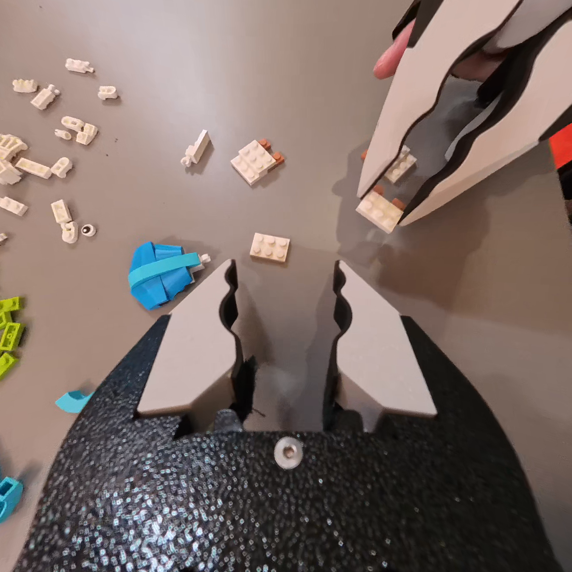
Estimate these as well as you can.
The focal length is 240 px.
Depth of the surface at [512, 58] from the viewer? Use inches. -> 5.0 inches
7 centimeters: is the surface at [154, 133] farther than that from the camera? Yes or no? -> yes
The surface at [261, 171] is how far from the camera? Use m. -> 0.171 meters
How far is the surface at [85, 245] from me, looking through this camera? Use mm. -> 165 millimeters
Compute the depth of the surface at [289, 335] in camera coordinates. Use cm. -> 15.0 centimeters
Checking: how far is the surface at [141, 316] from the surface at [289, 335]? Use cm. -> 9.5 centimeters
